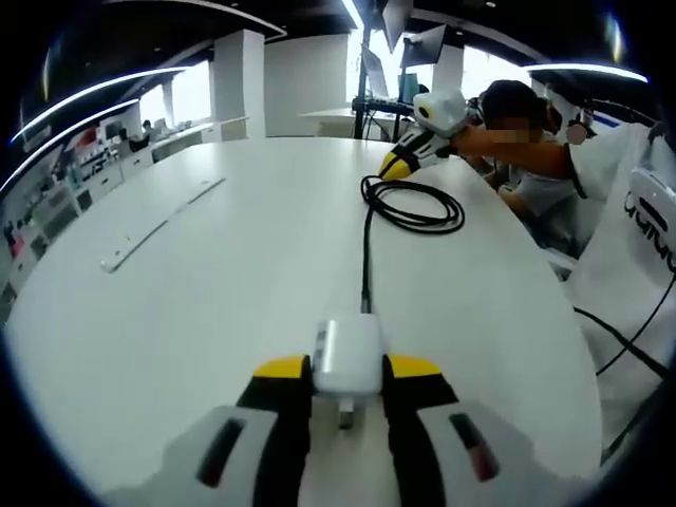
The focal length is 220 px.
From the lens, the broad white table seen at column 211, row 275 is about 18.6 cm away.
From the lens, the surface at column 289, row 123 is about 449.0 cm away.
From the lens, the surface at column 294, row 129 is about 457.9 cm away.
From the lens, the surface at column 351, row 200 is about 31.0 cm away.
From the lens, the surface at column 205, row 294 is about 16.7 cm away.
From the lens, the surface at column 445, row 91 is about 24.6 cm away.
